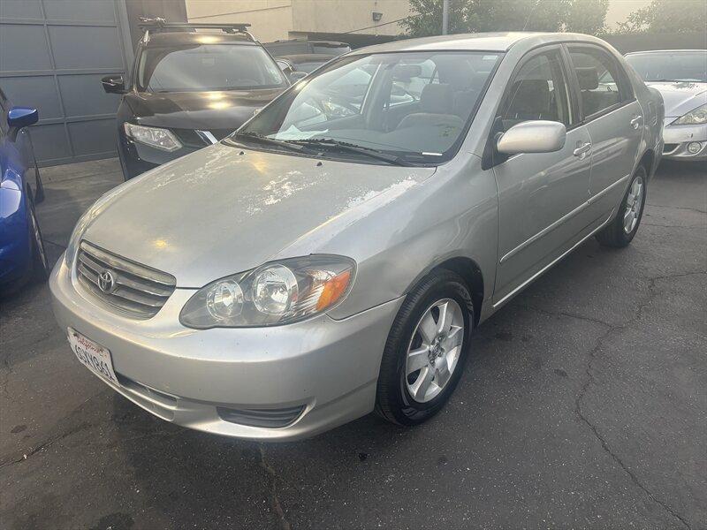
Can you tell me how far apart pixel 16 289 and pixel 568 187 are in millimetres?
3626

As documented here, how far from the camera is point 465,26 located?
20.7 m

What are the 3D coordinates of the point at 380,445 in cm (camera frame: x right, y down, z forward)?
(12, 79, 233)

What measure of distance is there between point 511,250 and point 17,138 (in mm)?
4273

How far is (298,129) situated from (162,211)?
3.46 ft

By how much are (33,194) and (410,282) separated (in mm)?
3783

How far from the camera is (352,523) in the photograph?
6.40 feet

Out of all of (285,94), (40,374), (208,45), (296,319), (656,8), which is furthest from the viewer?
(656,8)

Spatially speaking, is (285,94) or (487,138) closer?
(487,138)

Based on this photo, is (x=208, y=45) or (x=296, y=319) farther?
(x=208, y=45)

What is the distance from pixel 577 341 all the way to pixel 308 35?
62.7ft

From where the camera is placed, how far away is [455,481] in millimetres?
2123

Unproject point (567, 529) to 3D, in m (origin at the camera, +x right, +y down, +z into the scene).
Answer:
(0.76, 0.94, 1.90)

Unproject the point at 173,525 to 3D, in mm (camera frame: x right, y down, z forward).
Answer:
(-656, 949, 1950)

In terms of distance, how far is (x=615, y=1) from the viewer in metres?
22.8

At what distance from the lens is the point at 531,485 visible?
209cm

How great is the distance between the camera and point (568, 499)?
2025 millimetres

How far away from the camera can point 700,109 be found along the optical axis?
6477mm

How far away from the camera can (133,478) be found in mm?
2160

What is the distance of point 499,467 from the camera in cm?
219

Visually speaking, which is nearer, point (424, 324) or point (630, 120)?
point (424, 324)

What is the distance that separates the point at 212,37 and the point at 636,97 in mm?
4494

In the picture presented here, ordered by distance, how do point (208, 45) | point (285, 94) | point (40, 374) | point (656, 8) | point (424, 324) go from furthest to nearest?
1. point (656, 8)
2. point (208, 45)
3. point (285, 94)
4. point (40, 374)
5. point (424, 324)
